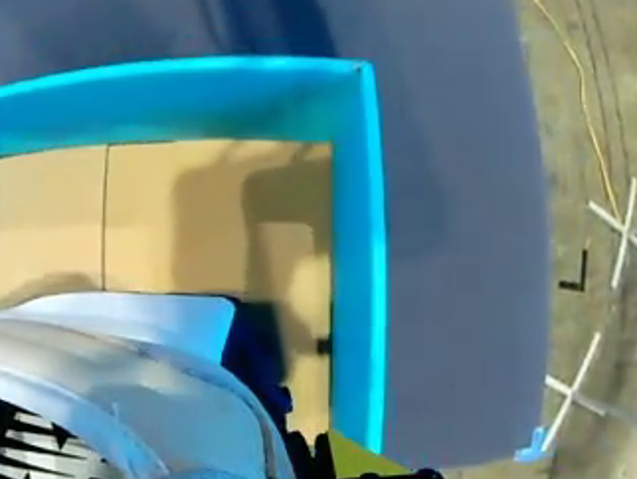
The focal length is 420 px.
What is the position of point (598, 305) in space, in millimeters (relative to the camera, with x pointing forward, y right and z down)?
(1292, 1047, 222)

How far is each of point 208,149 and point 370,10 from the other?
0.764 feet

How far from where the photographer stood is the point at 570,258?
1.29 meters

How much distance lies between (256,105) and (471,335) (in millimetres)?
292

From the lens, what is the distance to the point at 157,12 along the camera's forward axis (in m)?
0.38

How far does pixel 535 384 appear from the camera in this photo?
39.6 cm

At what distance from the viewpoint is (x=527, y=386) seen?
39.4 cm

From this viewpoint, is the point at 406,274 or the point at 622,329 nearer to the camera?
the point at 406,274

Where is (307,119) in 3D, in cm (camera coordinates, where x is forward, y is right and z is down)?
(33.1, -0.8, -9.7)

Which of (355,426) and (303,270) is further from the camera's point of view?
(303,270)

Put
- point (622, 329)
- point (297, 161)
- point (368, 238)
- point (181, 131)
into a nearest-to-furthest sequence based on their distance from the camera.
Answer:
point (368, 238) → point (181, 131) → point (297, 161) → point (622, 329)

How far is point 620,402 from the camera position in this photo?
128.8 cm

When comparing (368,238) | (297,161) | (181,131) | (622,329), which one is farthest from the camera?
(622,329)

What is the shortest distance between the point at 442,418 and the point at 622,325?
1426 mm

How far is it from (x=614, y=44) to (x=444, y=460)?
6.515 feet

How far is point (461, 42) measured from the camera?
0.42 meters

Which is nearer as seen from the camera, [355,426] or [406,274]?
[355,426]

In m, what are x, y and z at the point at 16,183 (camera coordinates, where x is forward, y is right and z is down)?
(0.344, -0.305, -0.064)

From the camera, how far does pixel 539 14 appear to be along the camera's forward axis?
4.495ft

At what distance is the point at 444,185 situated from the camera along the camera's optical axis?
15.66 inches

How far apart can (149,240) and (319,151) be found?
176 mm

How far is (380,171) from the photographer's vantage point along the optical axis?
24.5 centimetres

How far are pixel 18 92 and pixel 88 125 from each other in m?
0.09
